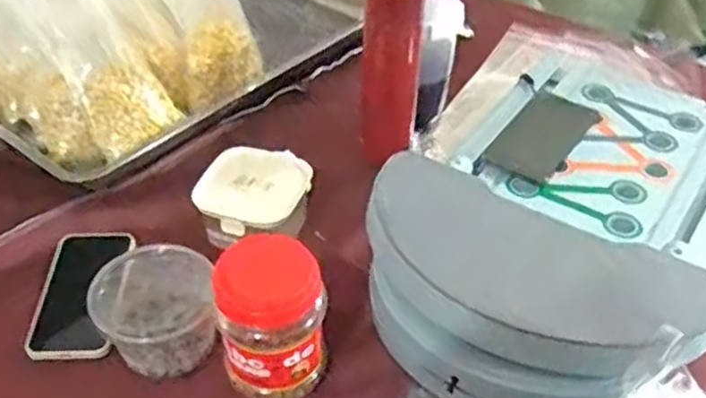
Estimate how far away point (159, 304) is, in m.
0.633
